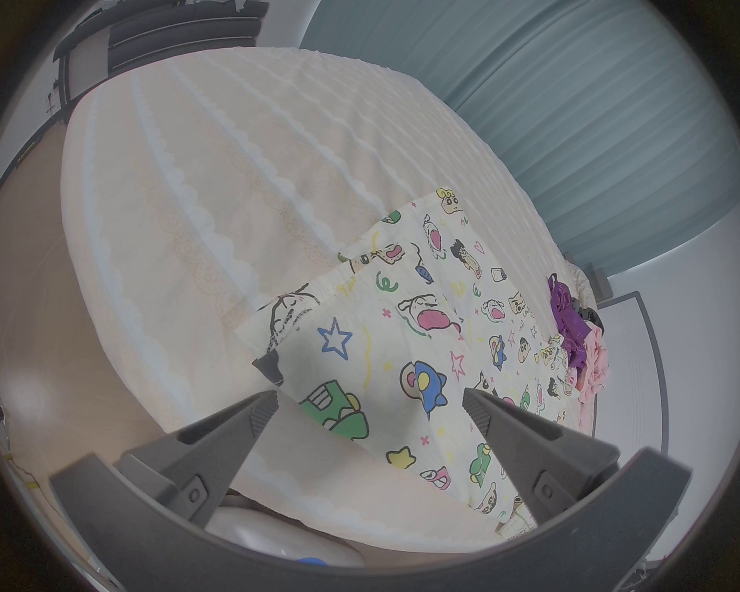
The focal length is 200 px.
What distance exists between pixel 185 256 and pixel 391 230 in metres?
0.178

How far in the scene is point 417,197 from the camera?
25.4cm

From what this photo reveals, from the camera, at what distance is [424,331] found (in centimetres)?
16.3

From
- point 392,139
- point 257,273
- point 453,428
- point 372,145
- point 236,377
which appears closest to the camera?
point 236,377

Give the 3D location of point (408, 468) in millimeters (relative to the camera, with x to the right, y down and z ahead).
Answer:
(29, 129, 120)

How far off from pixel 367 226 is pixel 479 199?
1.146 feet

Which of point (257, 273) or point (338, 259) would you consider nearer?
point (257, 273)

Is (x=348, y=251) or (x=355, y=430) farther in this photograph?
(x=348, y=251)

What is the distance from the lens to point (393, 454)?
0.120 metres

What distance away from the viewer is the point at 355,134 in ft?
0.790

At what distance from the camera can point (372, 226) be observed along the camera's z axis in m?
0.193

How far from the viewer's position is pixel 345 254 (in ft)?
0.534

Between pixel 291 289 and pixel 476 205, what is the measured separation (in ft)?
1.297

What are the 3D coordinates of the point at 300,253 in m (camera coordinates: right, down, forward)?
(-0.052, -0.032, 0.146)

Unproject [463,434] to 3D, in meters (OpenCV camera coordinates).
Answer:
(0.087, 0.127, 0.152)

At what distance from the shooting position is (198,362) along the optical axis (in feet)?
0.299

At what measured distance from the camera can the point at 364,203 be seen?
199 millimetres

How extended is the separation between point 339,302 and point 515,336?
28.5 cm

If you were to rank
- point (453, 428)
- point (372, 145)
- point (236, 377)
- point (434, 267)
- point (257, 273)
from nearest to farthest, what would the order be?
1. point (236, 377)
2. point (257, 273)
3. point (453, 428)
4. point (434, 267)
5. point (372, 145)

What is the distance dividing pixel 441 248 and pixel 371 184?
114 millimetres

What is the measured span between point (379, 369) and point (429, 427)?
68 mm

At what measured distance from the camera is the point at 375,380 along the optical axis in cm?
13.2

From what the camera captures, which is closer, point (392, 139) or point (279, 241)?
point (279, 241)
